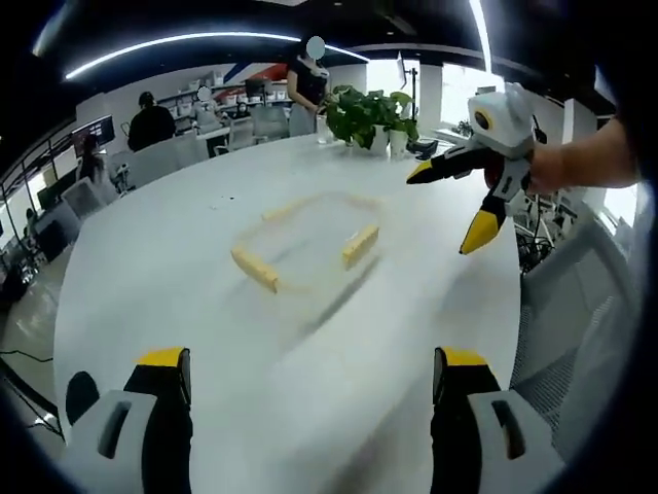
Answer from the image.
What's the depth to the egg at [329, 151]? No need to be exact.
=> not found
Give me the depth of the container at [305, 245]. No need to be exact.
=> 32 centimeters
